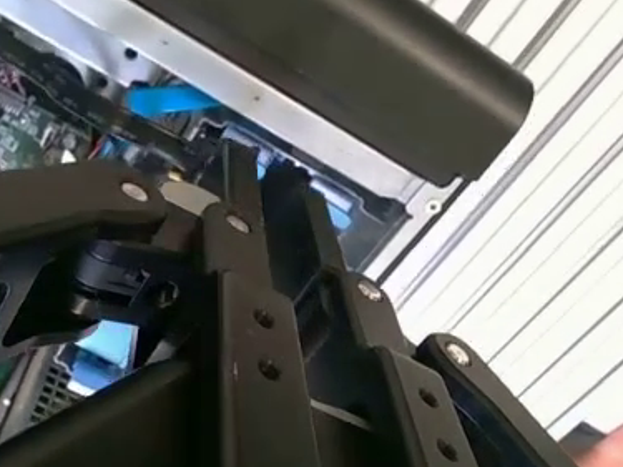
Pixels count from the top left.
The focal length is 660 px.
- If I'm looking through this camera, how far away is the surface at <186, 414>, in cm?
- 8.1 cm
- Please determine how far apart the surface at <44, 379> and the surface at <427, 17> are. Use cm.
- 23.4 cm
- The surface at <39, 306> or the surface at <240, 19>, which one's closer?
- The surface at <39, 306>
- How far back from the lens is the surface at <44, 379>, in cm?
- 29.8 cm
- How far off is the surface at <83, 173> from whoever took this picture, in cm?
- 10.7 cm
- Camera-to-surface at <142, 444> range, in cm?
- 7.4 cm
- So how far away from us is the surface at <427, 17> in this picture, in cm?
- 17.7 cm
